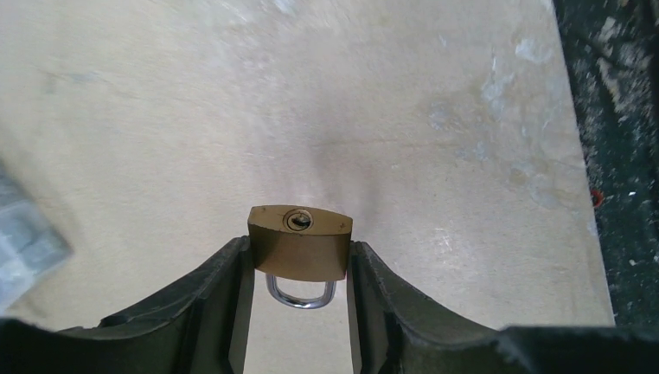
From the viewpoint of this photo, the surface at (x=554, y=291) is 17.9 centimeters away.
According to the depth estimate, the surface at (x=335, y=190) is 19.1 centimeters from the camera.
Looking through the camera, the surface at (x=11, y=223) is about 22.4 centimeters away.
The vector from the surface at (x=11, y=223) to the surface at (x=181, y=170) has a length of 11.9 centimeters.
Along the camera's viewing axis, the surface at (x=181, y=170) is 21.0 centimeters out.
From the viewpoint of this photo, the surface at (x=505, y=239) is 17.8 centimeters away.
